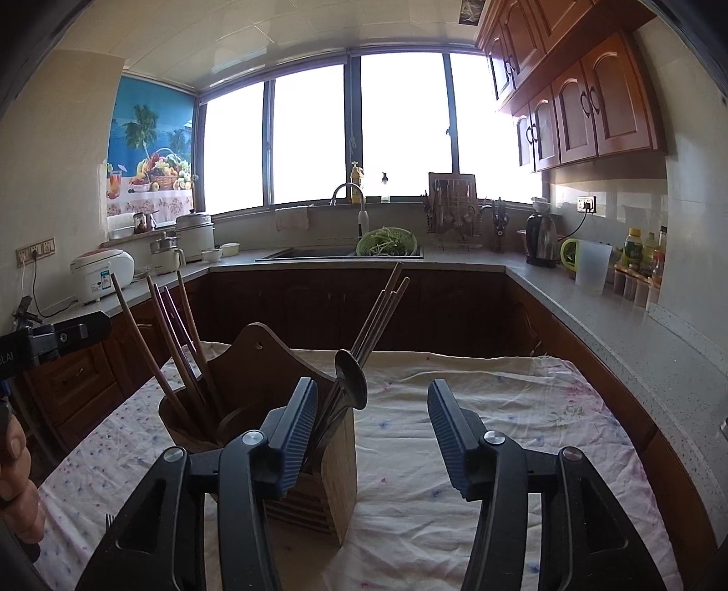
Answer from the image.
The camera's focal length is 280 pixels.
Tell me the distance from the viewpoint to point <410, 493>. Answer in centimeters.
Estimated at 24.1 centimeters.
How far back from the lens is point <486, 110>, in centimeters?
I'd say 140.3 centimeters.
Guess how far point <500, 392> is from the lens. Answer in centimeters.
About 38.0 centimeters.
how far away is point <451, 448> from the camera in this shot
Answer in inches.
3.1 inches.
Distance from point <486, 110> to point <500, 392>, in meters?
Approximately 1.889 meters.
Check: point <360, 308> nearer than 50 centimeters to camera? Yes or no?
No.
